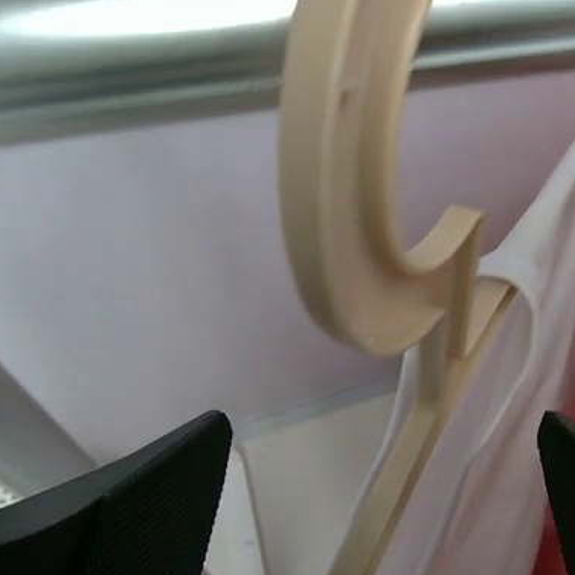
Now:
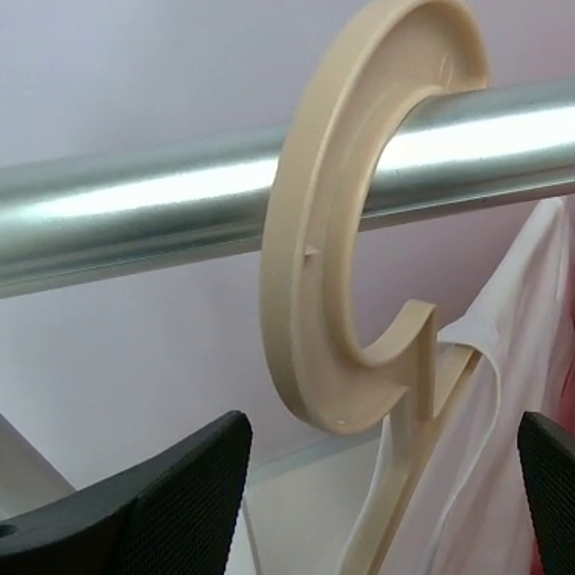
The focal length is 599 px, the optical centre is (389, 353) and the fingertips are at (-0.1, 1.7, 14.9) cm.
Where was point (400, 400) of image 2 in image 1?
[435, 326]
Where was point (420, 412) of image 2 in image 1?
[450, 348]
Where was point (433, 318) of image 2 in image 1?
[479, 227]
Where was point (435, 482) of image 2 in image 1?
[459, 430]
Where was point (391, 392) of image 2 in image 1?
[426, 314]
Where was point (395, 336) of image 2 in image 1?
[436, 244]
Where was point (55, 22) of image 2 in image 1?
out of view
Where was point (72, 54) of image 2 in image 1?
out of view
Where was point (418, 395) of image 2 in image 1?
[451, 327]
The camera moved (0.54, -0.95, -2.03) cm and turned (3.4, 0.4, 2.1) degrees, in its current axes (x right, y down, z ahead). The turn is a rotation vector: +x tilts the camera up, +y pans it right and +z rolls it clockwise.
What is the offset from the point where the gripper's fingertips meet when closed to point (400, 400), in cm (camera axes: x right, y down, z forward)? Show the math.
Same point in image 1: (435, 326)
Lens distortion: small
Corrected for the turn = (435, 326) rotated by (-3.4, -0.4, -2.1) degrees = (430, 360)
Parallax in y = 360 − 400 = -40 px
Pixels from centre = 360 − 353 = 7 px
Depth = (focal length × move down − pixels from centre × move ahead) / parallax = (599 × (-0.95) − 7 × (-2.03)) / (-40) = (-569.05 − (-14.21)) / (-40) = -554.84 / (-40) = 13.9 cm
Right of the camera = (x − centre x) × depth / focal length = (400 − 389) × 13.9 / 599 = 0.3 cm
Down from the camera = (y − centre y) × depth / focal length = (400 − 353) × 13.9 / 599 = 1.1 cm
Offset = (right, down, depth) − fingertips = (0.3, 1.1, 13.9) − (-0.1, 1.7, 14.9) = (0.4, -0.6, -1.0) cm
If I closed now, would that point be between the fingertips? maybe
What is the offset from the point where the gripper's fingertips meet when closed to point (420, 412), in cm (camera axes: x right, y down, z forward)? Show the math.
Same point in image 1: (450, 348)
Lens distortion: small
Corrected for the turn = (450, 348) rotated by (-3.4, -0.4, -2.1) degrees = (446, 381)
Parallax in y = 381 − 412 = -31 px
Pixels from centre = 381 − 353 = 28 px
Depth = (focal length × move down − pixels from centre × move ahead) / parallax = (599 × (-0.95) − 28 × (-2.03)) / (-31) = (-569.05 − (-56.84)) / (-31) = -512.21 / (-31) = 16.5 cm
Right of the camera = (x − centre x) × depth / focal length = (420 − 389) × 16.5 / 599 = 0.9 cm
Down from the camera = (y − centre y) × depth / focal length = (412 − 353) × 16.5 / 599 = 1.6 cm
Offset = (right, down, depth) − fingertips = (0.9, 1.6, 16.5) − (-0.1, 1.7, 14.9) = (1.0, -0.1, 1.6) cm
If I closed now, would that point be between the fingertips? maybe
